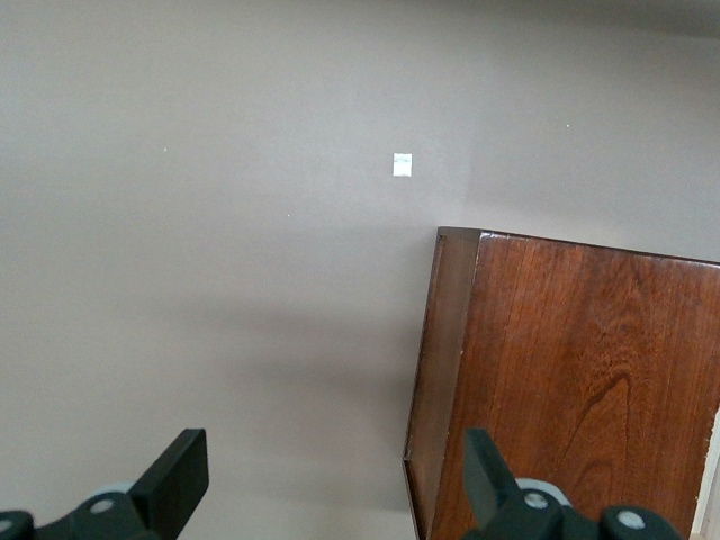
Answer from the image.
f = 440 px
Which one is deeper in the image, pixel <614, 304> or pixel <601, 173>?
pixel <601, 173>
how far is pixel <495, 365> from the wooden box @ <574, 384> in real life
7.8 centimeters
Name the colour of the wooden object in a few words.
Dark reddish brown
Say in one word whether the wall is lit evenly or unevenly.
Unevenly
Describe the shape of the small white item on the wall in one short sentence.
It is roughly square, slightly taller than it is wide.
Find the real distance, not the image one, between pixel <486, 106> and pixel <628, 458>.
44.2 centimeters
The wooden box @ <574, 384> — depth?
40.5 centimeters
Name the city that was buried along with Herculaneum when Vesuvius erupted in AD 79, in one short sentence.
The city was Pompeii.
